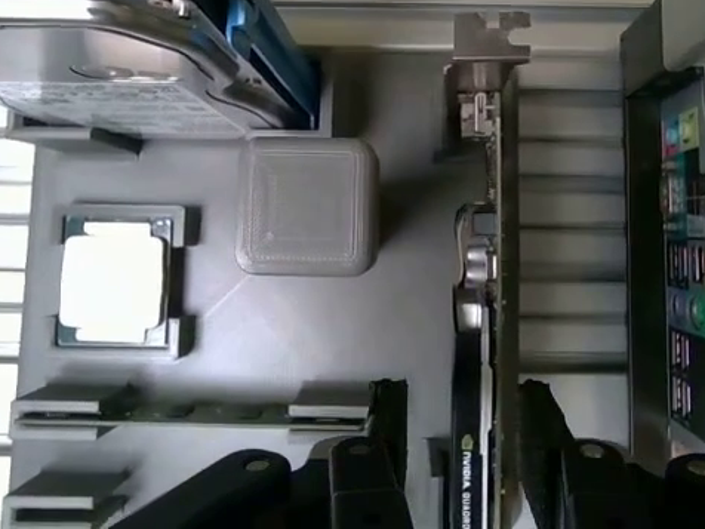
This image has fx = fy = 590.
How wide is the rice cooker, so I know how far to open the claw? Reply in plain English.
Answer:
I can't tell, because I don't see any rice cooker.
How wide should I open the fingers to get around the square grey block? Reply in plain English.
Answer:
Close to 2.8 cm.
